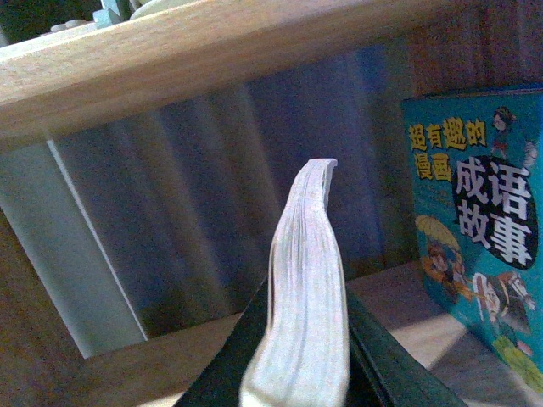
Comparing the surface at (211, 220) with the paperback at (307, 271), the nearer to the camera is the paperback at (307, 271).
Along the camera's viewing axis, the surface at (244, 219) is 23.1 in out.
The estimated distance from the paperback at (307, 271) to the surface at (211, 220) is 20.5 in.
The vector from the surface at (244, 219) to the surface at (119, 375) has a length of 11.7 in.
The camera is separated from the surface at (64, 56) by 5.2 in.
